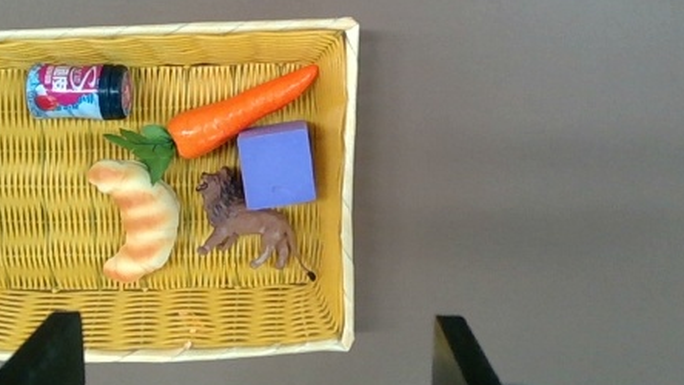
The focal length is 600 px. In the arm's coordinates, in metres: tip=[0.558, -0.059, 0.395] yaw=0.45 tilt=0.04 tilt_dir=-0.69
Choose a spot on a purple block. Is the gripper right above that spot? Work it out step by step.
Purple block: at (274, 151)
Going straight down, the gripper lands at: (280, 112)
Offset right in the image ≈ -0.004 m
Offset up in the image ≈ -0.025 m
Image right, in the arm's axes = (cos(yaw), sin(yaw)) = (cos(0.45), sin(0.45)) = (0.900, 0.435)
Image up, in the arm's axes = (-sin(yaw), cos(yaw)) = (-0.435, 0.900)
Move = offset right × image right + offset up × image up = -0.004 × (0.900, 0.435) + (-0.025) × (-0.435, 0.900) = (0.007, -0.024) m
Target = tip + move = (0.558, -0.059) + (0.007, -0.024) = (0.565, -0.083) m
Length of the move = √(0.007² + (-0.024)²) = 0.025 m
Lined up (within 0.02 m)? 0.025 ≥ 0.02, so no
